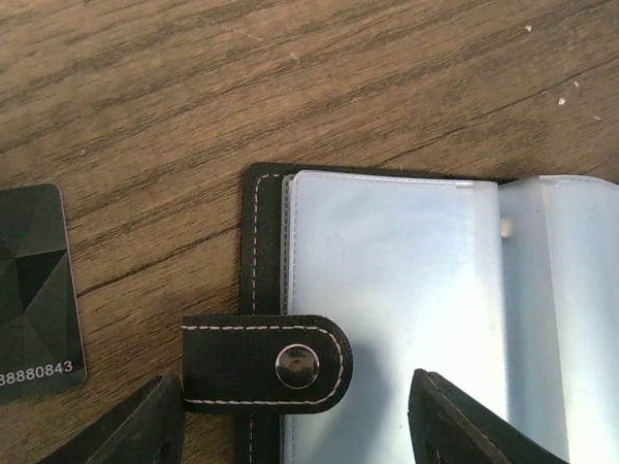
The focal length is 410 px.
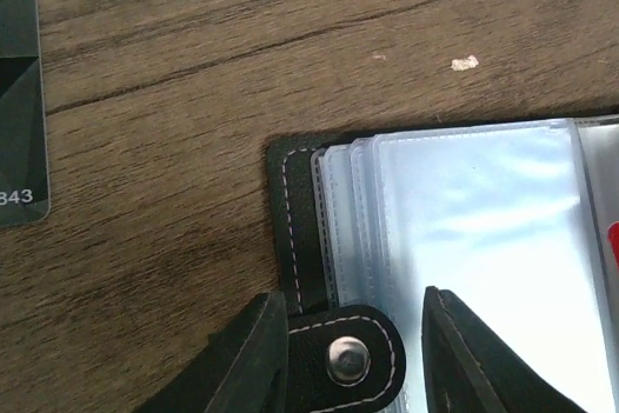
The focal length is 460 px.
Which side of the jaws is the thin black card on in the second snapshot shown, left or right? Left.
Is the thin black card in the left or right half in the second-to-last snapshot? Left.
